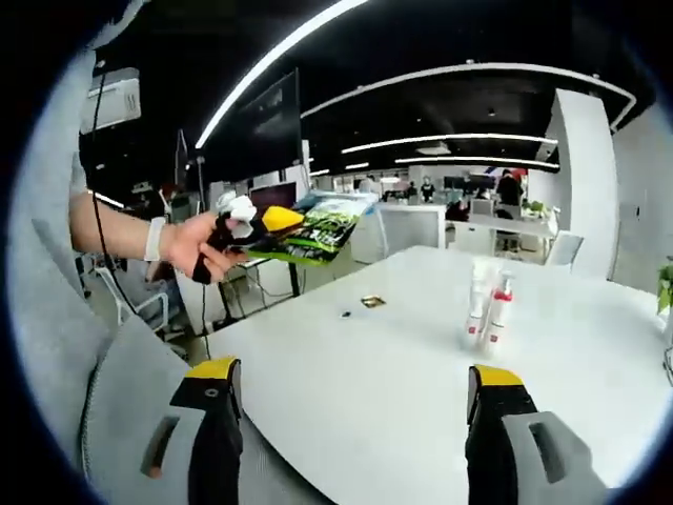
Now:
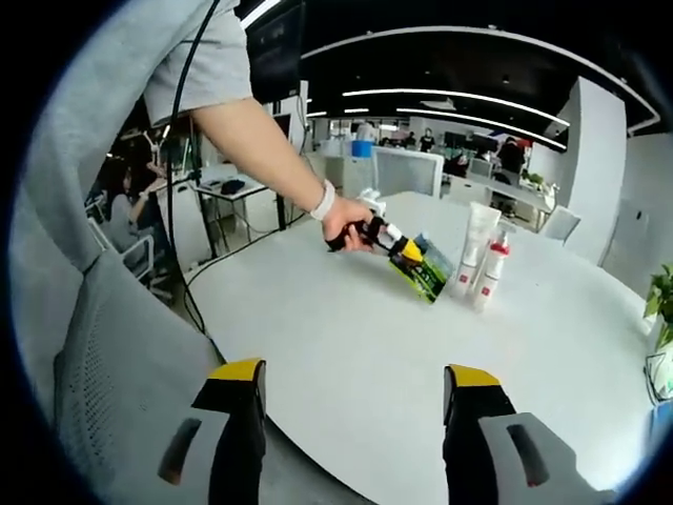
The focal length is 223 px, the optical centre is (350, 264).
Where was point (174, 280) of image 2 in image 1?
[188, 336]
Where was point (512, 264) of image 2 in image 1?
[520, 305]
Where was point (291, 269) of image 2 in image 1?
[309, 336]
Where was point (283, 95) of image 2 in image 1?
[287, 163]
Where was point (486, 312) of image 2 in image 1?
[497, 356]
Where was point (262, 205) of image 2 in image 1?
[275, 272]
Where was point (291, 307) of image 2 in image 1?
[312, 372]
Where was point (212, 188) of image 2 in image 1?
hidden
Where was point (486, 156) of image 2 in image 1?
[486, 194]
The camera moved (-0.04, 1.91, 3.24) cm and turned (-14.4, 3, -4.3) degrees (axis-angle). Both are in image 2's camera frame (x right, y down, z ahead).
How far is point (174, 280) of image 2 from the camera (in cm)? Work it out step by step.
Same point in image 1: (188, 336)
Lens distortion: too large to triangulate
Depth by eye ~ 146.1 cm
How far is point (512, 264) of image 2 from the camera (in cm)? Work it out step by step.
Same point in image 1: (520, 305)
Lens distortion: too large to triangulate
Depth by eye ~ 53.2 cm
